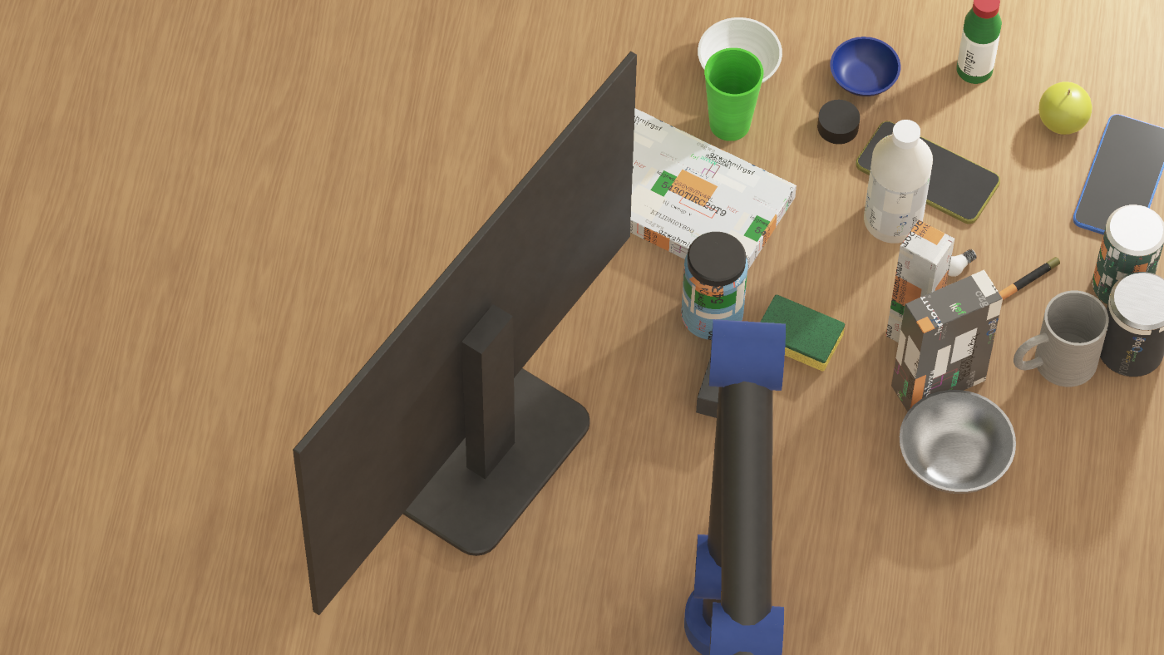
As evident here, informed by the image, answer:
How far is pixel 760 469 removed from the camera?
11.537 ft

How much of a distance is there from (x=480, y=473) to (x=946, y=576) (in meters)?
0.51

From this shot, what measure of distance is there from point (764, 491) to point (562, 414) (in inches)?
18.35

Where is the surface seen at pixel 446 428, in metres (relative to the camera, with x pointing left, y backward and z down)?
(0.142, -3.782, 0.106)

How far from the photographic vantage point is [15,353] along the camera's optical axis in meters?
3.98

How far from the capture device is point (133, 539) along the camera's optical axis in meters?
3.87

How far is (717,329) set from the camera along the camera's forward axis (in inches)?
137.39

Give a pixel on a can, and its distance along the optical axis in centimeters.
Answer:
[1127,247], 392.4 centimeters

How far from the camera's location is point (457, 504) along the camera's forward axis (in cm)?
388.2

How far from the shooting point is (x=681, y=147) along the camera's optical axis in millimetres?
4099

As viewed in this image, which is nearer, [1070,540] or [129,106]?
[1070,540]

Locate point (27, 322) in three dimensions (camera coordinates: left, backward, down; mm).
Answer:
(617, -4005, -6)

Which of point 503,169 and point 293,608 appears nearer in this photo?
point 293,608

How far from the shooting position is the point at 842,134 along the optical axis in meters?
4.12

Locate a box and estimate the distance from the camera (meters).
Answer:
(919,270), 3.858 meters

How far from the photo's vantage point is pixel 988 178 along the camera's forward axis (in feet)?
13.46

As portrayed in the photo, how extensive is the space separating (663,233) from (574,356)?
0.18 metres

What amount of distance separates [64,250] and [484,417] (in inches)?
22.85
